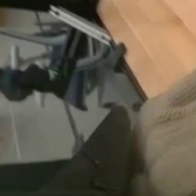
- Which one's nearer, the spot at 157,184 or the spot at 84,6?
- The spot at 157,184
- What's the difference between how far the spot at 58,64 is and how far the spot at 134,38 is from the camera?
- 29.2 centimeters
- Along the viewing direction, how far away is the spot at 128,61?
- 67.0 centimeters
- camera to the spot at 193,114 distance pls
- 7.9 centimeters
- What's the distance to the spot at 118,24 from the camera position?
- 70.7 centimeters
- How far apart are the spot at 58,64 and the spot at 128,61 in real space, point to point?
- 32.3 centimeters
